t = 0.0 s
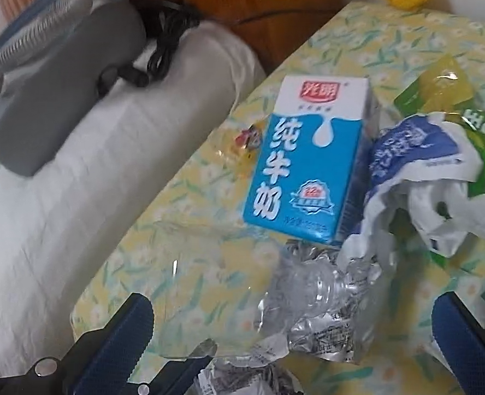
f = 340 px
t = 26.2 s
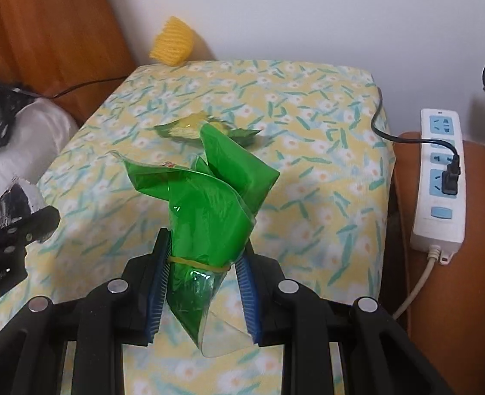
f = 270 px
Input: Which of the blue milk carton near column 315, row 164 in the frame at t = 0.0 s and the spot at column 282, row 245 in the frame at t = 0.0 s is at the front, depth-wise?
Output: The blue milk carton near column 315, row 164 in the frame at t = 0.0 s is closer.
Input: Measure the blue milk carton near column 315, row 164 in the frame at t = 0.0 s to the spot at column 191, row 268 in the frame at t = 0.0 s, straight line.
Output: About 127 millimeters.
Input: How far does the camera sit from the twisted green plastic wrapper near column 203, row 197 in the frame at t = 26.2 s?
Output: Its depth is about 108 millimeters.
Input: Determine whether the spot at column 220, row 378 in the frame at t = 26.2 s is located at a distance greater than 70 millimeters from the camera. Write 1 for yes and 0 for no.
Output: 1
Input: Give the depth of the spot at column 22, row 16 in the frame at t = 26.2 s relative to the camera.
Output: Depth: 224 millimeters.
